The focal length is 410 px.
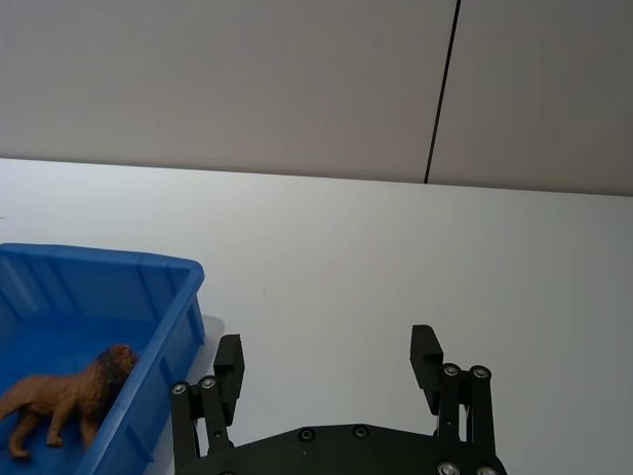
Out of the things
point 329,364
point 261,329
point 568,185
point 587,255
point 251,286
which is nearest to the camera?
point 329,364

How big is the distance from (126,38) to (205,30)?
9.7 cm

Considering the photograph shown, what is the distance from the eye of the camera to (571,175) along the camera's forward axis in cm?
50.2

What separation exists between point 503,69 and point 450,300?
10.23 inches

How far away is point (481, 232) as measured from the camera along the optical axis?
1.488ft

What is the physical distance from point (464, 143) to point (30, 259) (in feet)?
1.529

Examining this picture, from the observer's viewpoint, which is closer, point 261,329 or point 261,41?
point 261,329

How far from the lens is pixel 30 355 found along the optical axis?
319 millimetres

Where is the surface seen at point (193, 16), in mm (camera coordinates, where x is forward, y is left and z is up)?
(441, 135, 243)

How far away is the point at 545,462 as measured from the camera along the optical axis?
0.871 ft

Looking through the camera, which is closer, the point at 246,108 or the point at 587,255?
the point at 587,255

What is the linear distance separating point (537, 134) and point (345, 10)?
10.42 inches

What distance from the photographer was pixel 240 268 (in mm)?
408

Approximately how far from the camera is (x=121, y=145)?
0.554 m

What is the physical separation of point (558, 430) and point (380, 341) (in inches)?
5.50

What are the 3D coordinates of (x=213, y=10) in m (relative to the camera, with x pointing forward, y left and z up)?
(0.434, 0.111, 0.246)

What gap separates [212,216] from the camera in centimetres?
47.3

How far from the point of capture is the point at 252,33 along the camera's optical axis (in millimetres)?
445

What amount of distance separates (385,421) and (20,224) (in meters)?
0.451

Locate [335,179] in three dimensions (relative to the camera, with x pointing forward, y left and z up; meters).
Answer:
(0.532, -0.026, 0.077)

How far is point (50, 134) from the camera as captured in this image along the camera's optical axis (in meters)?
0.555

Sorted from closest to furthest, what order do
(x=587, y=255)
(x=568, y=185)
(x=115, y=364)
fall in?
1. (x=115, y=364)
2. (x=587, y=255)
3. (x=568, y=185)

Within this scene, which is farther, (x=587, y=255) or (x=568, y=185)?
(x=568, y=185)
